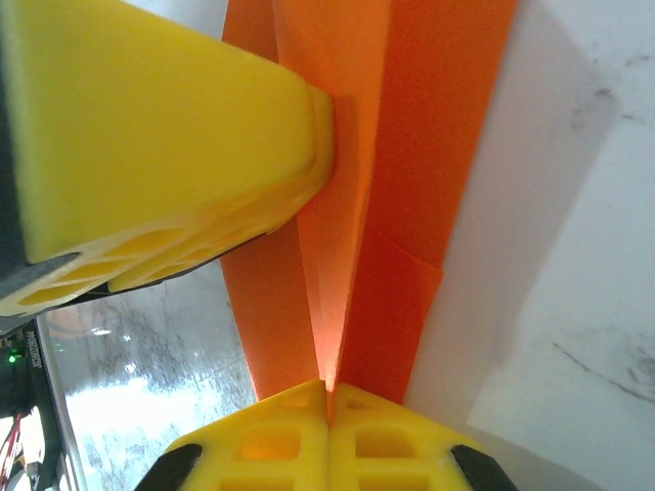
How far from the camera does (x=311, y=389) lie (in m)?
0.085

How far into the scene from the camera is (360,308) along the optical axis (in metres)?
0.085

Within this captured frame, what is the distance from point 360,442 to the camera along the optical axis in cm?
7.1

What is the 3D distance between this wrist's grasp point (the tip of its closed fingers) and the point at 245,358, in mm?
43

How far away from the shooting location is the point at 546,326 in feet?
0.216

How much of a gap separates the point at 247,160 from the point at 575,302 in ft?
0.179

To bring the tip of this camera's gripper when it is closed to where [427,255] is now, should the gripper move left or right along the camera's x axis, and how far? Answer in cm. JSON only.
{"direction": "right", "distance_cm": 1.9}

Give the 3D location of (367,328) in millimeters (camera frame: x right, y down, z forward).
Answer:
(9, 17, 84)

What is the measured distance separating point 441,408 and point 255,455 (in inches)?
1.44

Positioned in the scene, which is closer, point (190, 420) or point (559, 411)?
point (559, 411)

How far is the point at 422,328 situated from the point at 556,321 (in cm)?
2.5

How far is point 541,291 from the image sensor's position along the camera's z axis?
0.066 m

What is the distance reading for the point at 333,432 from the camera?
0.068 m

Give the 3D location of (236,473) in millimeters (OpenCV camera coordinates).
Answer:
(-13, 33, 58)

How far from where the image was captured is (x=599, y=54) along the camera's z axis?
61 millimetres

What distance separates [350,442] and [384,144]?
54 millimetres

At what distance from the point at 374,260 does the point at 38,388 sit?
1.199 feet

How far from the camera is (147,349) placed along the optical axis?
181 millimetres

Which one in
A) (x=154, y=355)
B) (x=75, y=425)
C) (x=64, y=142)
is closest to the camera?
(x=64, y=142)

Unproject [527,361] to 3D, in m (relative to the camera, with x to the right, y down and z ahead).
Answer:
(0.034, 0.019, 0.068)

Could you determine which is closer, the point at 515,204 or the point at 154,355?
the point at 515,204

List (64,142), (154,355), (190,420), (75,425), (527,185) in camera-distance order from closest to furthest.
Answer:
1. (64,142)
2. (527,185)
3. (190,420)
4. (154,355)
5. (75,425)

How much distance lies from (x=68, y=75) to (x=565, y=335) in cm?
7.8

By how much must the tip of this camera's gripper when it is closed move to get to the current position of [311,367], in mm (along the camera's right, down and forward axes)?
(-5, -5, 12)

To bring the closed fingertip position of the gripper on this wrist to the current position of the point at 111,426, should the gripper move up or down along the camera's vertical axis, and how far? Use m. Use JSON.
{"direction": "down", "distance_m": 0.060}

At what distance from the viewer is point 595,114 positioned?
61 millimetres

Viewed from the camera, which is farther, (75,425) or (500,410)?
(75,425)
